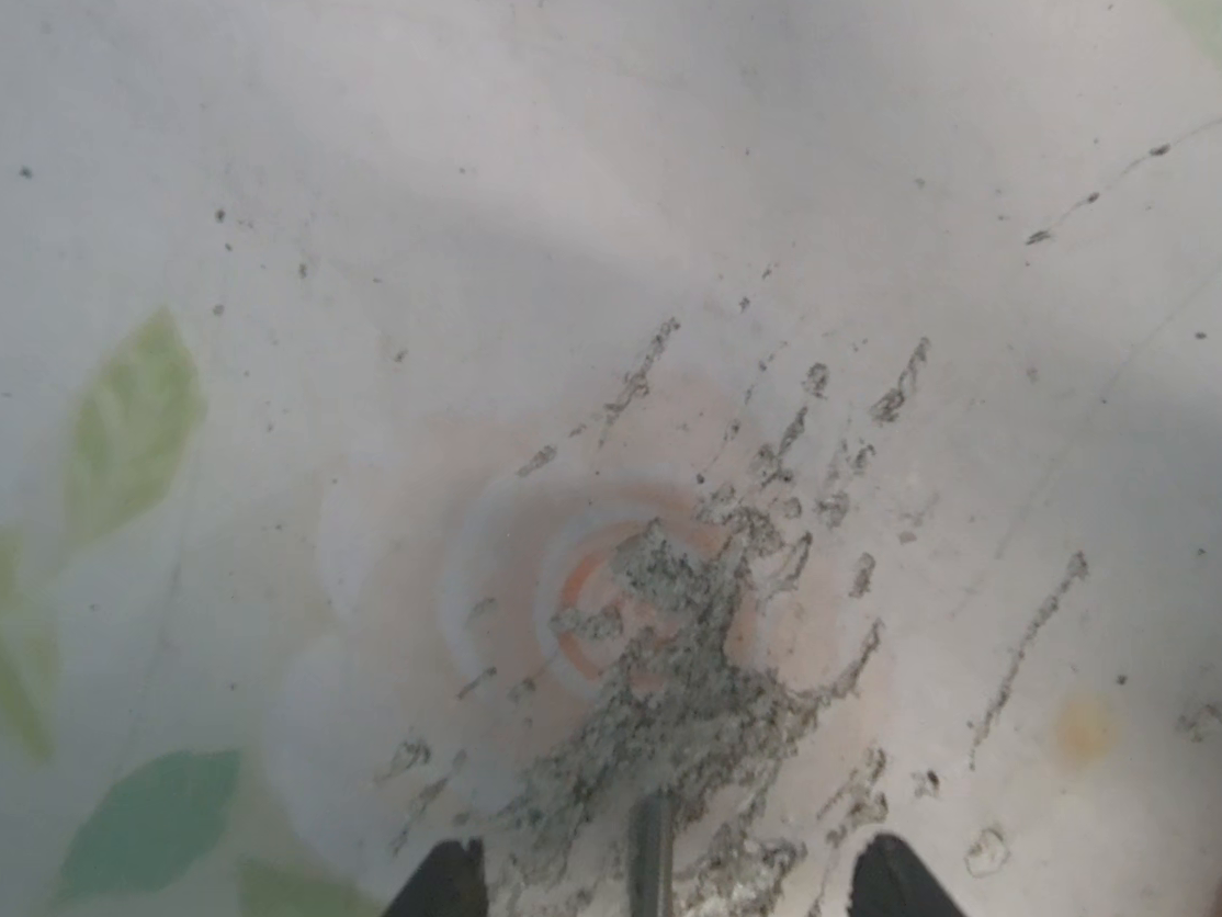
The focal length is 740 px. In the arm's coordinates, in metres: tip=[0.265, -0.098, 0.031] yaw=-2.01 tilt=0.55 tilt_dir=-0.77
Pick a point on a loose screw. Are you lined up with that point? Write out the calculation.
Loose screw: at (648, 910)
Where the gripper would land: (638, 777)
Error right in the picture ≈ 0.001 m
Error up in the picture ≈ -0.019 m
Picture right, in the arm's axes = (cos(yaw), sin(yaw)) = (cos(-2.01), sin(-2.01)) = (-0.425, -0.905)
Picture up, in the arm's axes = (-sin(yaw), cos(yaw)) = (0.905, -0.425)
Move = error right × picture right + error up × picture up = 0.001 × (-0.425, -0.905) + (-0.019) × (0.905, -0.425) = (-0.018, 0.007) m
Goal = tip + move = (0.265, -0.098) + (-0.018, 0.007) = (0.247, -0.091) m
Distance to move = √((-0.018)² + 0.007²) = 0.019 m
Lined up (within 0.02 m)? 0.019 < 0.02, so yes
